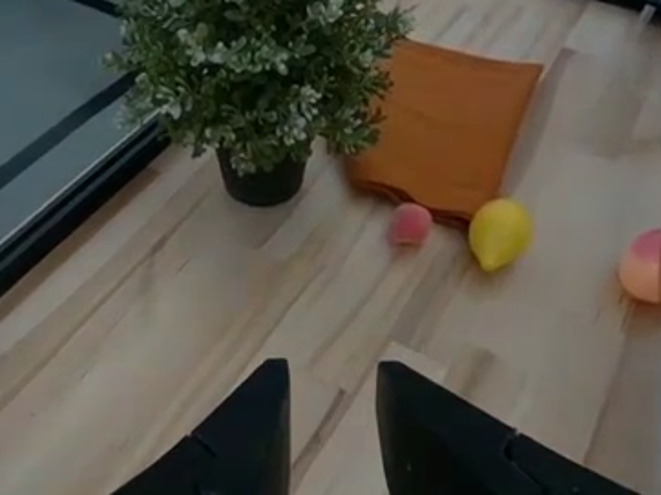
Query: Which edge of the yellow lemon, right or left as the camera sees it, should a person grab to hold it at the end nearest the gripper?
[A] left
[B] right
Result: A
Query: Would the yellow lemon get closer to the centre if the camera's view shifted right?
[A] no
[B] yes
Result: B
